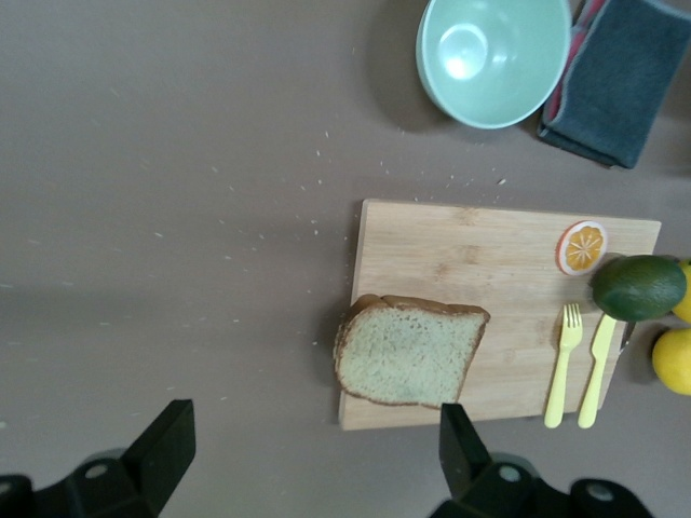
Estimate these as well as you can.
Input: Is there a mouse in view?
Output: No
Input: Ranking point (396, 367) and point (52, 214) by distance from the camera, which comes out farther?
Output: point (396, 367)
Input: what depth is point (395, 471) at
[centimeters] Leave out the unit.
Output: 48.4
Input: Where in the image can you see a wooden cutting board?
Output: (507, 253)
